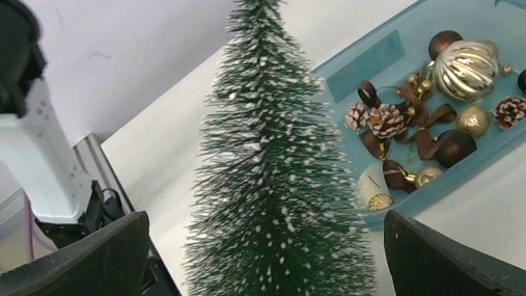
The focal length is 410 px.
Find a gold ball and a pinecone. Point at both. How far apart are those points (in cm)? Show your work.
Gold ball: at (472, 118), depth ≈ 48.4 cm
Pinecone: at (510, 109), depth ≈ 47.1 cm
Gap in the image plane ≈ 4.0 cm
Depth gap = 48.4 - 47.1 = 1.3 cm
Straight-line distance = √(gap in the image plane² + depth gap²) = √(4.0² + 1.3²) = 4.2 cm
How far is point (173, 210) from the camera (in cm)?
63.7
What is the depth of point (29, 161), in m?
0.41
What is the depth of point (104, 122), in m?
0.84
